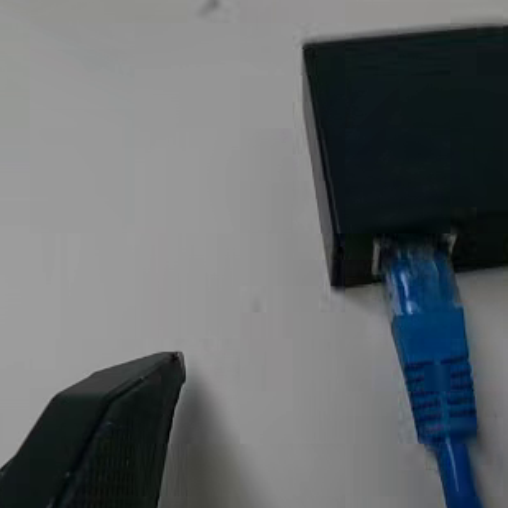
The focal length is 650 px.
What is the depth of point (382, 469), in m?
0.105
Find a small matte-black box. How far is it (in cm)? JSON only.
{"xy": [482, 138], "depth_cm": 11.2}
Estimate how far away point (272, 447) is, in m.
0.107
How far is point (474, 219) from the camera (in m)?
0.106
